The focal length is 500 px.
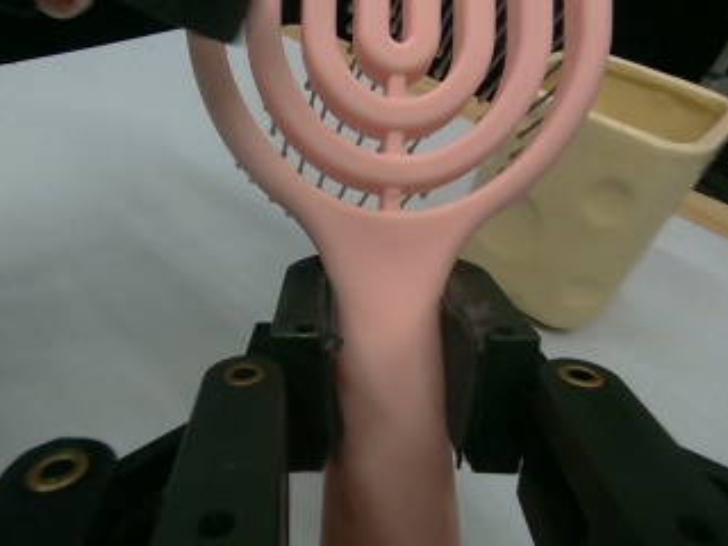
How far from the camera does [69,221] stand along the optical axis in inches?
10.69

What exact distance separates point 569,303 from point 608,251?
35mm

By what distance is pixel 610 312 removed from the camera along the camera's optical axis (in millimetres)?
281

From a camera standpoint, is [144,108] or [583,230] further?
[144,108]

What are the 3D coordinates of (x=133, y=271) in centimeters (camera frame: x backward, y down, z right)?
(-25.1, -0.1, -12.1)

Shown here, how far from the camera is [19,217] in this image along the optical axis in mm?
269

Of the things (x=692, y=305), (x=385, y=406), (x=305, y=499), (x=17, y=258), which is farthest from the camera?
(x=692, y=305)

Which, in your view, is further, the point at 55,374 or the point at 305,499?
the point at 55,374

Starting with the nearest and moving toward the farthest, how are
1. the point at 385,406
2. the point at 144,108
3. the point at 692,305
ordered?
the point at 385,406
the point at 692,305
the point at 144,108

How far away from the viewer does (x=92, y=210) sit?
11.05 inches

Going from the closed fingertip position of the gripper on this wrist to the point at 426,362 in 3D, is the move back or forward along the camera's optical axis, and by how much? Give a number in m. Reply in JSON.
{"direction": "back", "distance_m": 0.030}

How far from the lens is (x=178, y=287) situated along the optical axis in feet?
0.81

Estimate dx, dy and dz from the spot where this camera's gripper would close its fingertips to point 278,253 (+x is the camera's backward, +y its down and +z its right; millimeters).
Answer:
(-164, -17, -50)

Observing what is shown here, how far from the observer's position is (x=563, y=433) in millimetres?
63

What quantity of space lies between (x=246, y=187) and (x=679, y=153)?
0.23 metres

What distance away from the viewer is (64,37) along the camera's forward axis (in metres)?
0.47

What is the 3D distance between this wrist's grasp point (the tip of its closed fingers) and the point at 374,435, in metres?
0.04

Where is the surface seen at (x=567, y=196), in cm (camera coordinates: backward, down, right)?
(-21.4, -3.2, 8.6)

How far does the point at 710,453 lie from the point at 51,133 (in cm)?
42.6

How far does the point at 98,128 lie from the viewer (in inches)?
13.64

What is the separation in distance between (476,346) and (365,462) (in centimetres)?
2.7

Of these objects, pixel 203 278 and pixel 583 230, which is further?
pixel 203 278

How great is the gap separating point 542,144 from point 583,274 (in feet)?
0.55

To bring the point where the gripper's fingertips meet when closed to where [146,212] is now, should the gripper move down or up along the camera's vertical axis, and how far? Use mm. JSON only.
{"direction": "up", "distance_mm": 42}

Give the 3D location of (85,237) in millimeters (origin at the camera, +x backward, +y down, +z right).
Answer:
(-264, -20, -155)

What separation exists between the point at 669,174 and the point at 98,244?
270 mm

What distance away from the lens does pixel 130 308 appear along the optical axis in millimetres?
234
